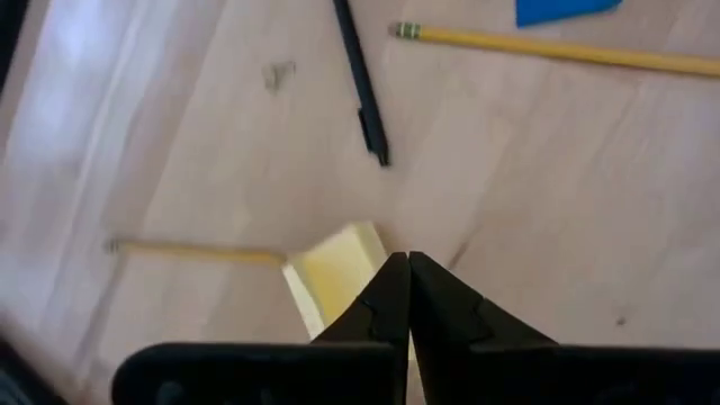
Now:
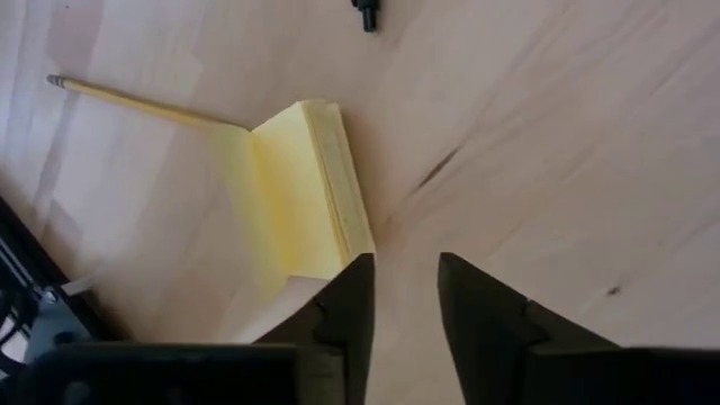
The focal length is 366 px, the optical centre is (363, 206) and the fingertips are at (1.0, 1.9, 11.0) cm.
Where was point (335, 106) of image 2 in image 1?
[371, 224]
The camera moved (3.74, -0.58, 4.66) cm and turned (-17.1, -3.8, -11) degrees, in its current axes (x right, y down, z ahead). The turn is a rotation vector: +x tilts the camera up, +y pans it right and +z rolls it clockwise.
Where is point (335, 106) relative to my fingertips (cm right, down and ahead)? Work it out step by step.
In image 1: (371, 224)
Lens distortion: small
With the camera's turn undone = (371, 224) rotated by (17.1, 3.8, 11) degrees = (403, 117)
Disparity in x = 403 − 335 = 68 px
Pixels from centre = 403 − 363 = 40 px
Depth = (focal length × move right − pixels from centre × move ahead) ÷ disparity = (366 × 3.74 − 40 × 4.66) ÷ 68 = (1368.84 − 186.4) ÷ 68 = 1182.44 ÷ 68 = 17.4 cm
Right of the camera = (x − centre x) × depth ÷ focal length = (335 − 363) × 17.4 ÷ 366 = -1.3 cm
Down from the camera = (y − centre y) × depth ÷ focal length = (106 − 206) × 17.4 ÷ 366 = -4.8 cm
From the fingertips = (right, down, depth) − fingertips = (-1.3, -4.8, 17.4) − (1.0, 1.9, 11.0) = (-2.3, -6.7, 6.4) cm
Is that point where the fingertips would close? no
